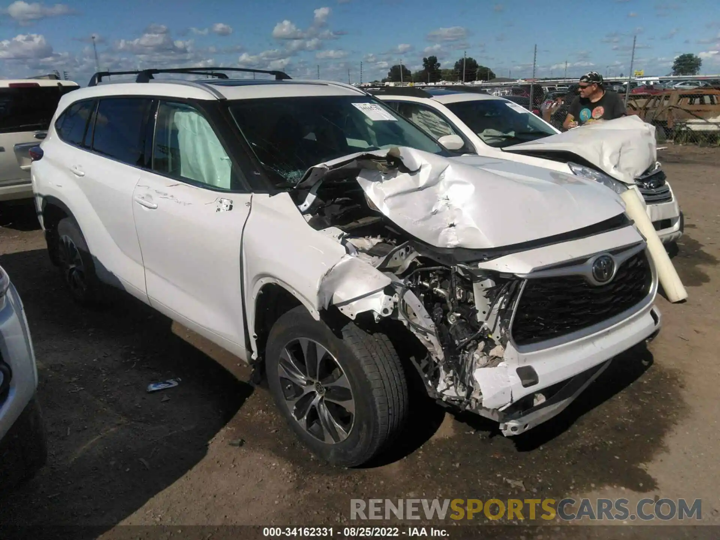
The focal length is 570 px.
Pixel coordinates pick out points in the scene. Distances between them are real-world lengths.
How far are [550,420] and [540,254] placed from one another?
1297 mm

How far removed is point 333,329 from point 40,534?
164 cm

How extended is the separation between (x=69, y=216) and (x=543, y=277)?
154 inches

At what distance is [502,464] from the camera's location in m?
3.05

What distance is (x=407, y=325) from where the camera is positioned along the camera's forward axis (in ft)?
8.28

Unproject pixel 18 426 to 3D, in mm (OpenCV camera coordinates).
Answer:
(-1471, 673, 2443)

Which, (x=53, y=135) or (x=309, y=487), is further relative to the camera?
(x=53, y=135)

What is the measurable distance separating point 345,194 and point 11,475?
208 cm

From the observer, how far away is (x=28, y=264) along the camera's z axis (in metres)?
6.37

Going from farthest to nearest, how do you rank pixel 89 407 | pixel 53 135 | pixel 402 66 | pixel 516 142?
pixel 402 66 > pixel 516 142 > pixel 53 135 > pixel 89 407

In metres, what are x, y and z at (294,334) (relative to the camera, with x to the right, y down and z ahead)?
(-0.34, 0.33, 2.92)

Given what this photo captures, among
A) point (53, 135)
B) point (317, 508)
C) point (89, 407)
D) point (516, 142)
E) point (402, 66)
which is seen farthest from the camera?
point (402, 66)

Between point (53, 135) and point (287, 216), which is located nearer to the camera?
point (287, 216)

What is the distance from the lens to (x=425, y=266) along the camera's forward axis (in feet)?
9.17

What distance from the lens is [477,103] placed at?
725 cm

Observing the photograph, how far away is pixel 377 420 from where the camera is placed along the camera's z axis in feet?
8.71

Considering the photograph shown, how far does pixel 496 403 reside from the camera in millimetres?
2465

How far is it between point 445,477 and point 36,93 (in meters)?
7.44

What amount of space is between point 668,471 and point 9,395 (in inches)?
125

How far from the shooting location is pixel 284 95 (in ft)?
12.4

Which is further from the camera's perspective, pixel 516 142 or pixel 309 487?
pixel 516 142

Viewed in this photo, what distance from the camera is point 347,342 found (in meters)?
2.67

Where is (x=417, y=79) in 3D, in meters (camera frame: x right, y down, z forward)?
(2.80, -9.35, 27.81)
